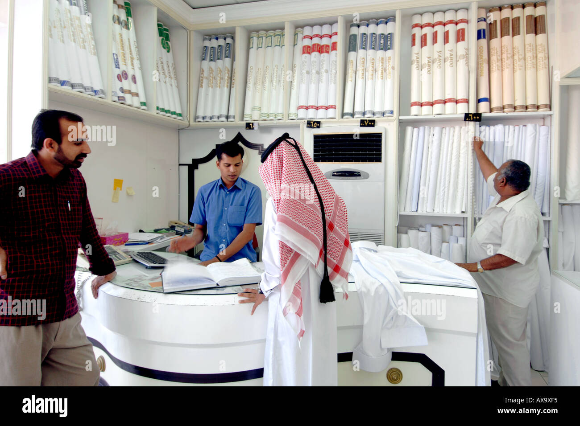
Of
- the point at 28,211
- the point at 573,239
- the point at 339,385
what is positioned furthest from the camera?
the point at 573,239

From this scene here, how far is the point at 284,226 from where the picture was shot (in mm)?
1454

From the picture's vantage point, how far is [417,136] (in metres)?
3.20

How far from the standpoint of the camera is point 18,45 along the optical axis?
224 cm

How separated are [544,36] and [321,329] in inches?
116

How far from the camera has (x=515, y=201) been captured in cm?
245

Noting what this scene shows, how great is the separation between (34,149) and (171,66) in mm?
2304

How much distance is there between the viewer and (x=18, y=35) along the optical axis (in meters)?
2.25

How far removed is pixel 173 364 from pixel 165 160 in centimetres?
250

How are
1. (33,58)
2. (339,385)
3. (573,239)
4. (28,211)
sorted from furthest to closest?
(573,239), (33,58), (339,385), (28,211)

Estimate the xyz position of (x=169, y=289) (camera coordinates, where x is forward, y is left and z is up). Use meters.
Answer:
(1.67, 0.54, -0.34)

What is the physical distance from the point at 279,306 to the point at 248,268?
0.40m

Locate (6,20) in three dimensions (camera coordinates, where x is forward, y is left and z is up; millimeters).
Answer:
(2166, 1639, 1117)

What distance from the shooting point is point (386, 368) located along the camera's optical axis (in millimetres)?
1845

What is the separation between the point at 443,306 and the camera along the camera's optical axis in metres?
1.78

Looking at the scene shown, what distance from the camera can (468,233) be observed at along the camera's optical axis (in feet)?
9.92

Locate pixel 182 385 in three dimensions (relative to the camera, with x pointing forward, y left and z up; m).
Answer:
(1.67, 0.48, -0.77)

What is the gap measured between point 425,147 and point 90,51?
266 cm

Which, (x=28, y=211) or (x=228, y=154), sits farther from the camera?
(x=228, y=154)

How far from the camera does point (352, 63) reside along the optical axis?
3.31 meters

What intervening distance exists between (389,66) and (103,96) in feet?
7.47
